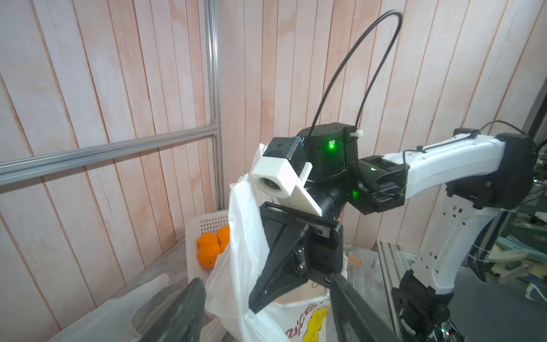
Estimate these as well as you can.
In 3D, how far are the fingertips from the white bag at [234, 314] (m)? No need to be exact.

0.09 m

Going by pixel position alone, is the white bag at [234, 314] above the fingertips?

no

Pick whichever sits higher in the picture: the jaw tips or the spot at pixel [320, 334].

the jaw tips

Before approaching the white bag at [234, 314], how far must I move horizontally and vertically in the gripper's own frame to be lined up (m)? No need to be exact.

left 0.03 m, down 0.08 m

